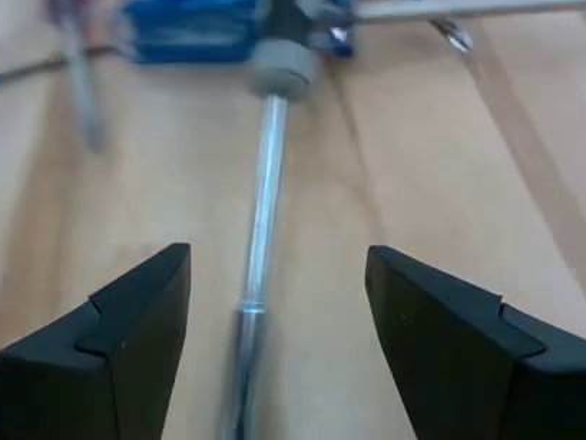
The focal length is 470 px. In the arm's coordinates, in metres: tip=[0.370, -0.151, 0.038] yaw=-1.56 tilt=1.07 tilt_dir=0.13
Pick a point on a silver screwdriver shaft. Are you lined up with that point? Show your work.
Silver screwdriver shaft: at (254, 283)
Going straight down, the gripper lands at: (297, 321)
Offset right in the picture: about -0.011 m
Offset up in the picture: about 0.010 m
Picture right, in the arm's axes = (cos(yaw), sin(yaw)) = (cos(-1.56), sin(-1.56)) = (0.011, -1.000)
Picture up, in the arm's axes = (-sin(yaw), cos(yaw)) = (1.000, 0.011)
Move = offset right * picture right + offset up * picture up = -0.011 * (0.011, -1.000) + 0.010 * (1.000, 0.011) = (0.010, 0.011) m
New position = tip + move = (0.370, -0.151) + (0.010, 0.011) = (0.380, -0.140) m
Distance to move = sqrt(0.010^2 + 0.011^2) = 0.015 m
Lined up (within 0.02 m)? 0.015 < 0.02, so yes
